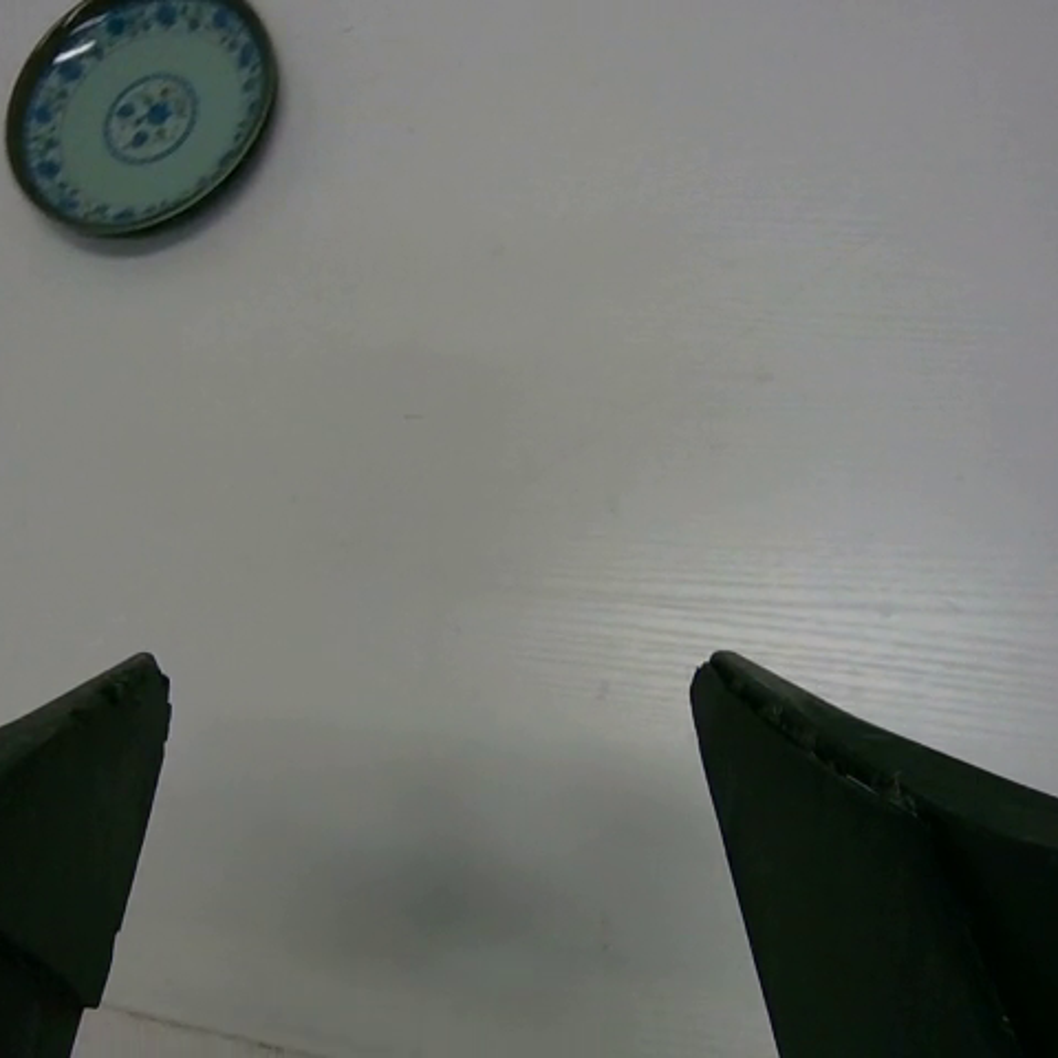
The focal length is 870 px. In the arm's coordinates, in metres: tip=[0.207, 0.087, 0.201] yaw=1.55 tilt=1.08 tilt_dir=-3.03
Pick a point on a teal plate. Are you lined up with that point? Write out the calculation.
Teal plate: at (142, 109)
Where the gripper would land if it went straight down: (543, 716)
Gap right in the picture: about -0.192 m
Gap up in the picture: about 0.313 m
Picture right, in the arm's axes = (cos(yaw), sin(yaw)) = (cos(1.55), sin(1.55)) = (0.021, 1.000)
Picture up, in the arm's axes = (-sin(yaw), cos(yaw)) = (-1.000, 0.021)
Move = gap right * picture right + gap up * picture up = -0.192 * (0.021, 1.000) + 0.313 * (-1.000, 0.021) = (-0.317, -0.185) m
Target = tip + move = (0.207, 0.087) + (-0.317, -0.185) = (-0.110, -0.098) m
Length of the move = sqrt((-0.317)^2 + (-0.185)^2) = 0.367 m
Lined up (within 0.02 m)? 0.367 >= 0.02, so no
